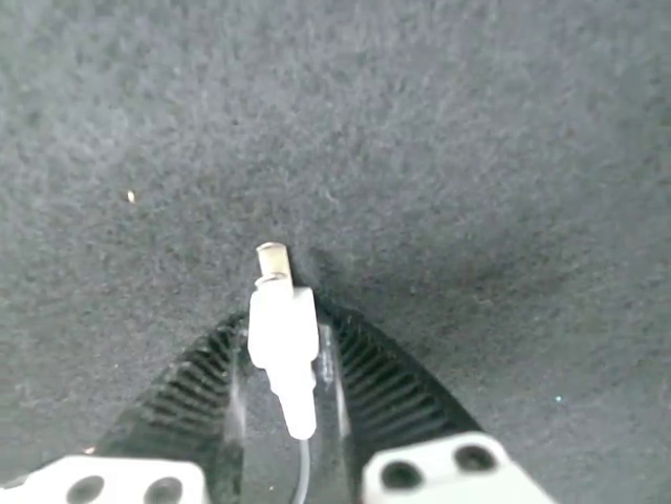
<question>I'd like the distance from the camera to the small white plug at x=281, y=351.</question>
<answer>114 mm</answer>
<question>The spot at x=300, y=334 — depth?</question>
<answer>116 mm</answer>
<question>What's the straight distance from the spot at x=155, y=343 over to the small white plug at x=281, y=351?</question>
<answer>50 mm</answer>
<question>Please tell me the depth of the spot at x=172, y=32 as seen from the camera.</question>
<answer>97 mm</answer>
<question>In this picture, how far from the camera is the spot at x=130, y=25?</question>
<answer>96 mm</answer>
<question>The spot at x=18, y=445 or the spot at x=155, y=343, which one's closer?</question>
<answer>the spot at x=155, y=343</answer>
